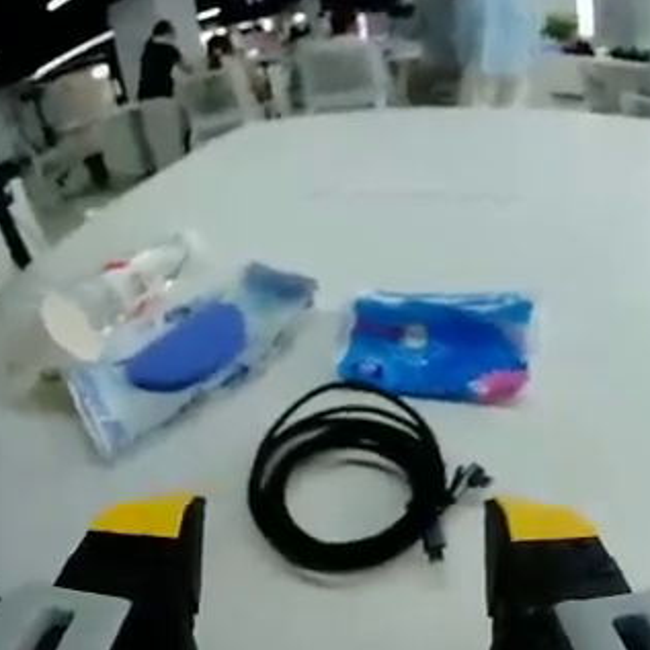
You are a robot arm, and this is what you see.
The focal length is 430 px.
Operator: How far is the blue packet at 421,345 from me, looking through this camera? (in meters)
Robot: 0.301
